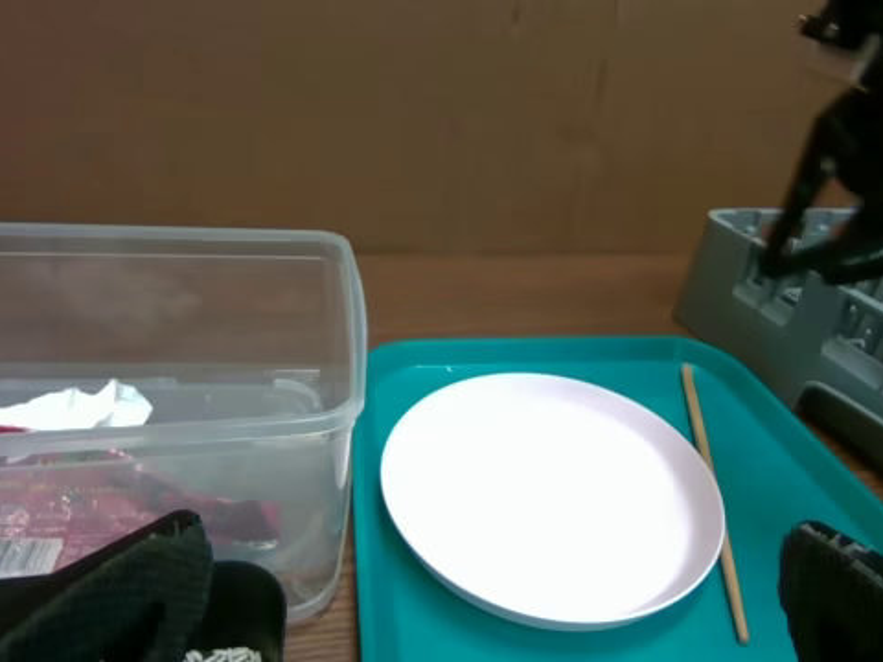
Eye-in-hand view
In which direction and by how much should the end effector translate sideways to align with the plate at x=552, y=495? Give it in meters.
Answer: right by 0.031 meters
How far is it, along the gripper's heading, from the fingertips to the plate at x=552, y=495? Give it in meters.
Answer: 0.190 meters
